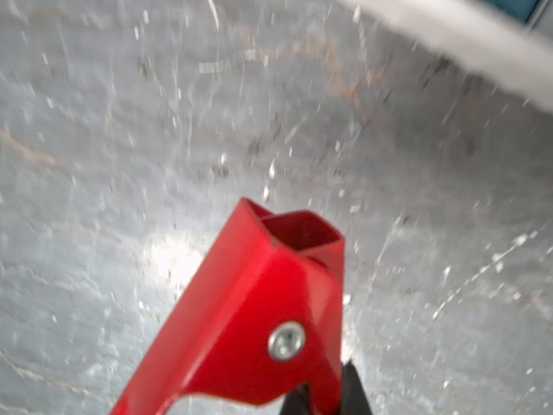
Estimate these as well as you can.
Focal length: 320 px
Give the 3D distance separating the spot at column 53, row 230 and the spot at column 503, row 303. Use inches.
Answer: 11 inches
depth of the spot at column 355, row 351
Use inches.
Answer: 8 inches
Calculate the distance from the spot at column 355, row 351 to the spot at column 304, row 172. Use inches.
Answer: 4 inches
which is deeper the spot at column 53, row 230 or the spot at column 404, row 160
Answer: the spot at column 53, row 230
